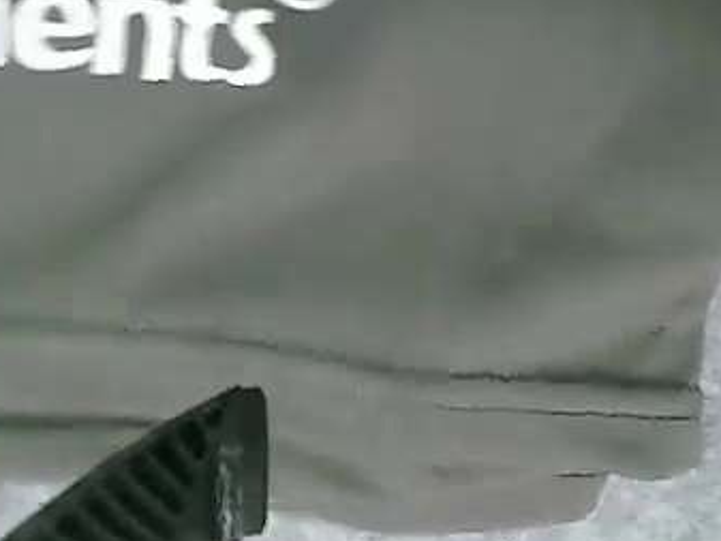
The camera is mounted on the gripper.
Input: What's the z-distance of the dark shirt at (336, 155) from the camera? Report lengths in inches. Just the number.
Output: 7.4
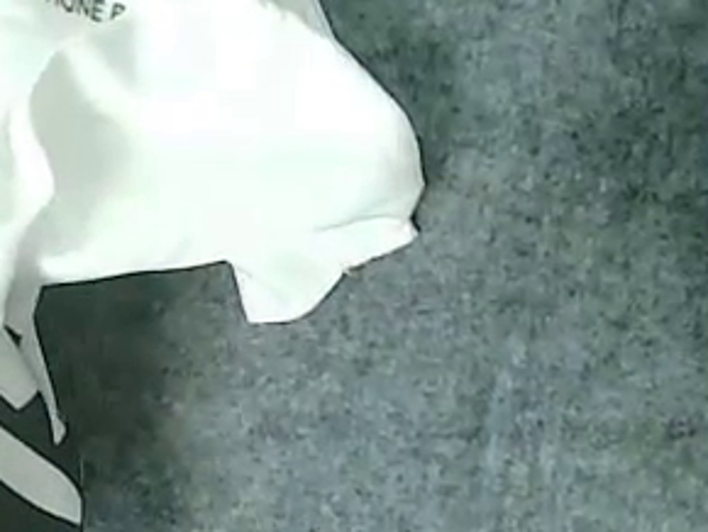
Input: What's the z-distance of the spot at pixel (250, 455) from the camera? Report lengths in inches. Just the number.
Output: 9.7
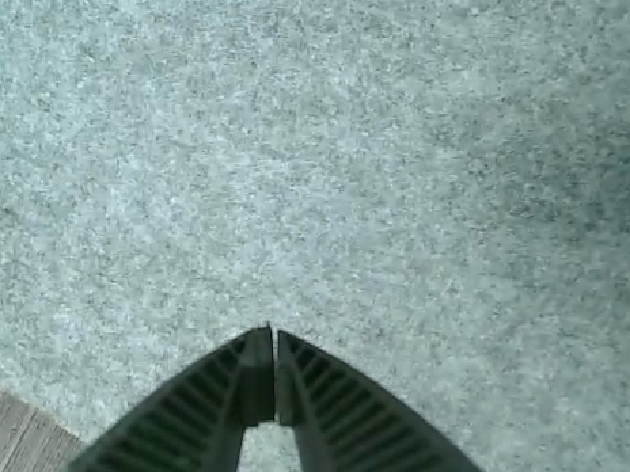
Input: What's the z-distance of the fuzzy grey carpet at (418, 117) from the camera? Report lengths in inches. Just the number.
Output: 9.6
